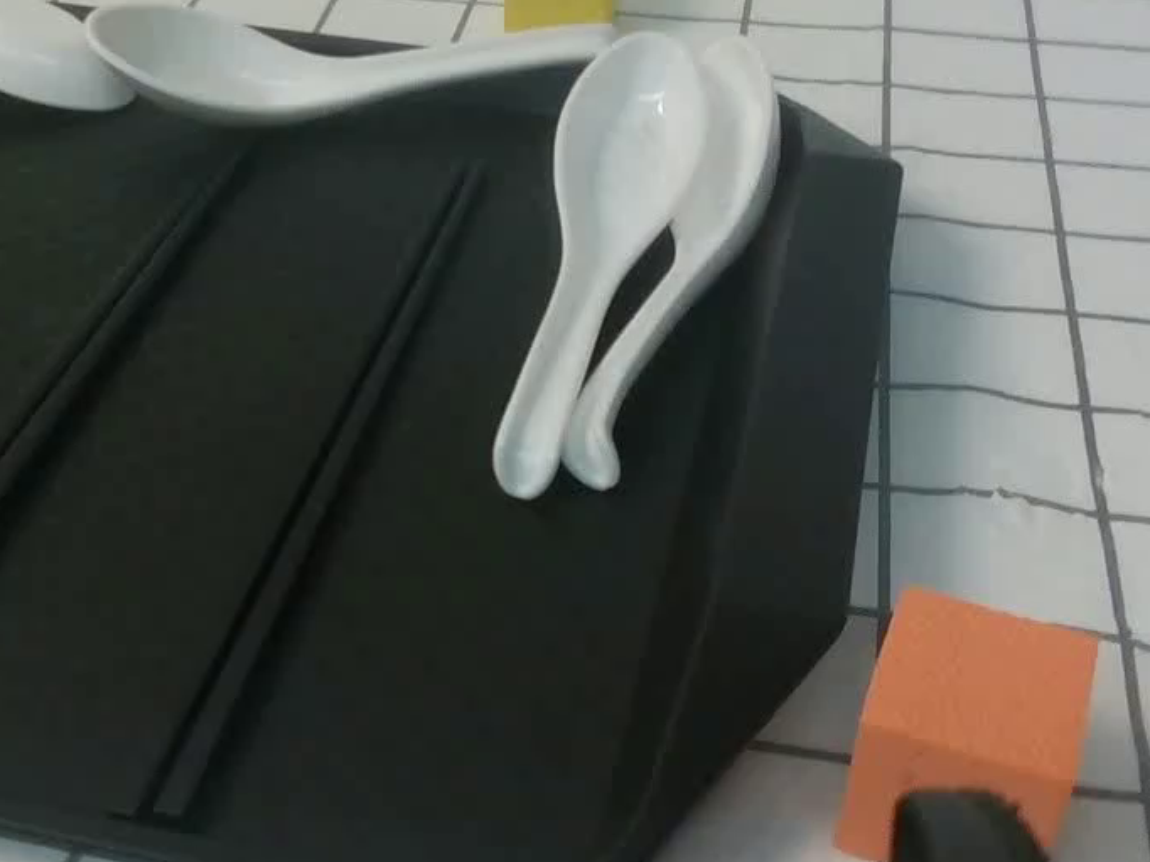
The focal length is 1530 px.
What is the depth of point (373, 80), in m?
0.445
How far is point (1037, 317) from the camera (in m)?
0.367
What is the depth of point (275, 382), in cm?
37.0
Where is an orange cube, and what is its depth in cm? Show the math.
Position in the image: (973, 712)
Edges: (860, 716), (1078, 770)
Span in pixels = sqrt((1078 - 860)**2 + (770 - 716)**2) = 225 px
True span ~ 3.1 cm
Depth = focal length * true span / span in pixels = 1530 * 3.1 / 225 = 21.1 cm
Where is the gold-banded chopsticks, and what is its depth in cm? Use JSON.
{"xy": [22, 441], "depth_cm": 35.5}
